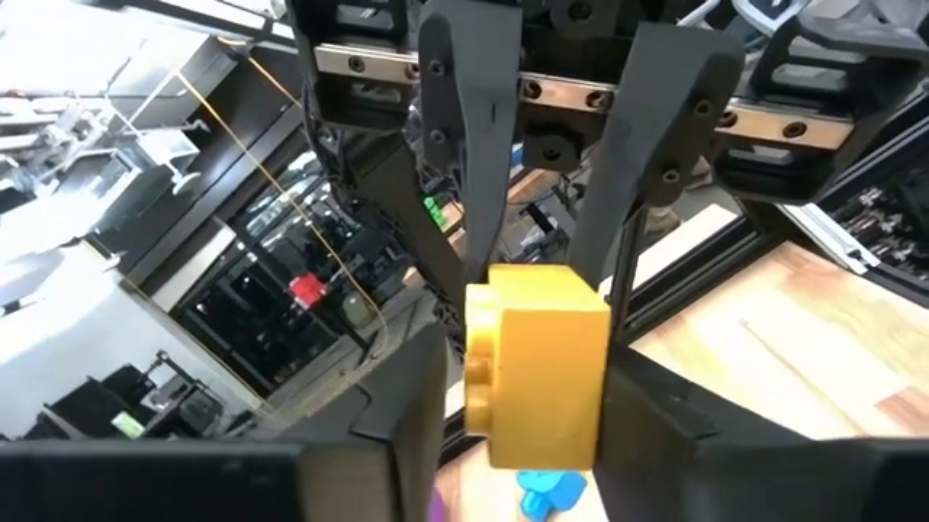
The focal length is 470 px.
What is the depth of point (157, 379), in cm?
395.2
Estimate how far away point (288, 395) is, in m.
4.604
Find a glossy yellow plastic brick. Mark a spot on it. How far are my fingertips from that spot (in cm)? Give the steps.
Where the fingertips would meet: pixel (511, 347), depth ≈ 11.0 cm
Glossy yellow plastic brick: pixel (537, 316), depth ≈ 8.1 cm
Ahead = object depth − fingertip depth = 8.1 − 11.0 = -2.9 cm
Right of the fingertips ≈ 0.2 cm
Down from the fingertips ≈ -1.0 cm
Total distance = √(ahead² + right² + down²) = √((-2.9)² + 0.2² + (-1.0)²) = 3.1 cm
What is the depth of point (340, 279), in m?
4.456
